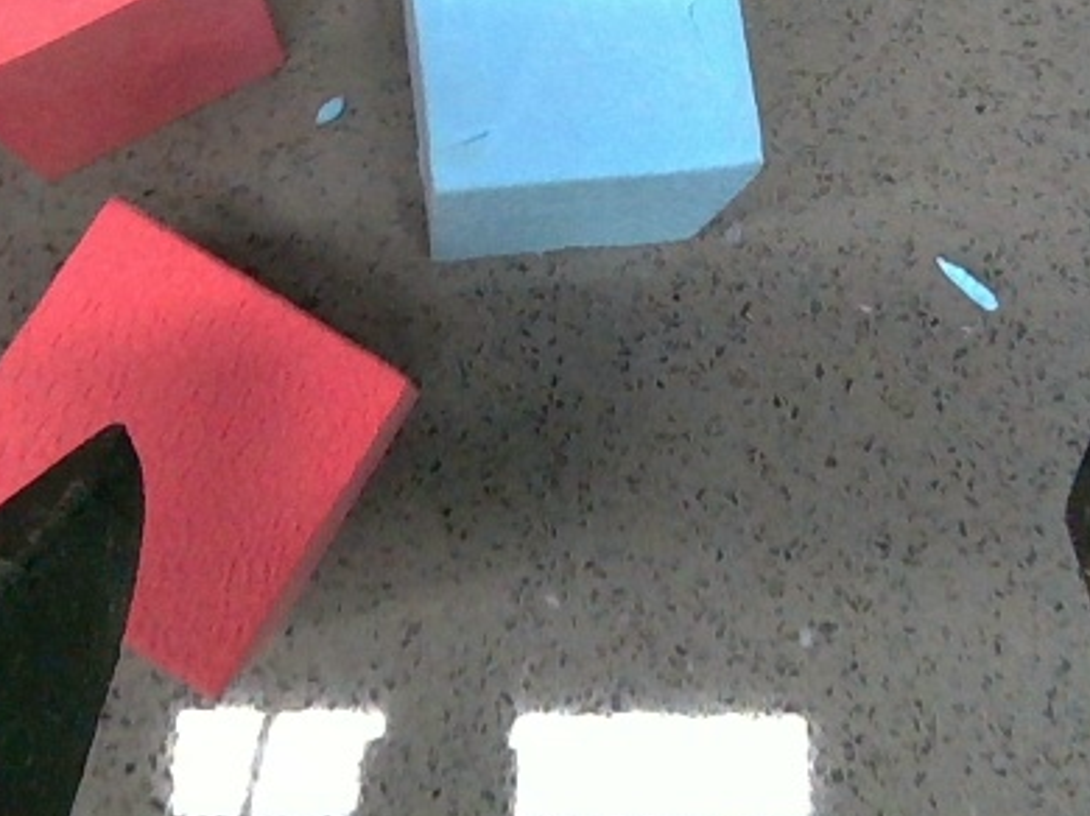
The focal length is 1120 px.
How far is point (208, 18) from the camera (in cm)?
20.8
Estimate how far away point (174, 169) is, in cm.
24.4
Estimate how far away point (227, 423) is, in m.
0.176
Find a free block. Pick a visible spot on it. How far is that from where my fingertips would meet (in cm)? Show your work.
Where the fingertips would meet: at (593, 505), depth ≈ 10.2 cm
Free block: at (258, 414), depth ≈ 17.7 cm
Forward = object depth − fingertip depth = 17.7 − 10.2 = 7.5 cm
Right of the fingertips ≈ -4.6 cm
Down from the fingertips ≈ 0.1 cm
Straight-line distance = √(forward² + right² + down²) = √(7.5² + (-4.6)² + 0.1²) = 8.8 cm
